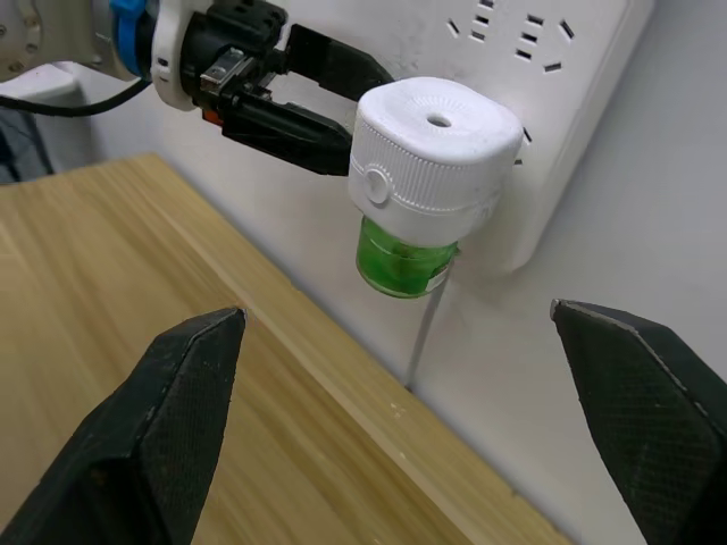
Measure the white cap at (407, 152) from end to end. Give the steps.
True size ≈ 6.2 cm
Edge pixels: (355, 131), (501, 191)
Size in the image = √((501 − 355)² + (191 − 131)²) = 158 px
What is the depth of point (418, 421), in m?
0.368
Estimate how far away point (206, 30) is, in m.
0.202
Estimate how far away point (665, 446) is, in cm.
6.6
